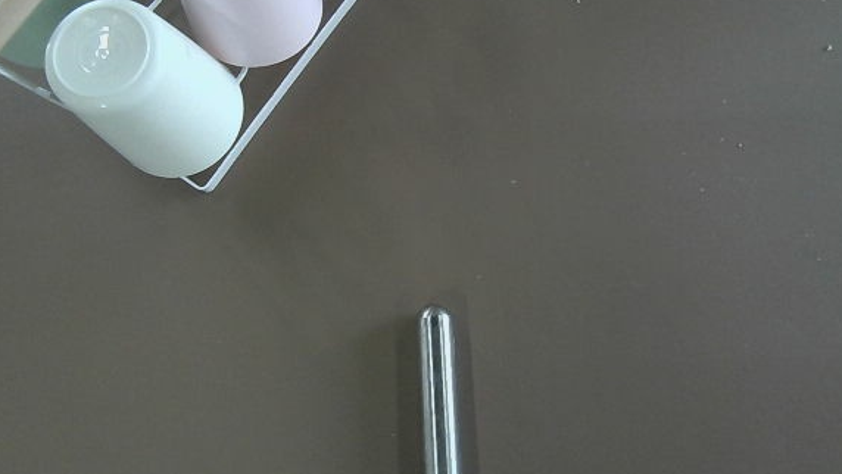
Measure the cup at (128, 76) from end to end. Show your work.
Real size: about 10.1 cm
Edges: (62, 23), (224, 152)
Size in pixels = sqrt((224 - 62)^2 + (152 - 23)^2) = 207 px
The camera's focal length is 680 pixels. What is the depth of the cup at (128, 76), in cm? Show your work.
Depth = focal length * real size / size in pixels = 680 * 10.1 / 207 = 33.2 cm
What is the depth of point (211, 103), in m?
0.348
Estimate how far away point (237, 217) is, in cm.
46.1
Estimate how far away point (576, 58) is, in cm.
47.6
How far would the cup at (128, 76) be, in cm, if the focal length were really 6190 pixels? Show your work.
Depth = focal length * real size / size in pixels = 6190 * 10.1 / 207 = 302.0 cm
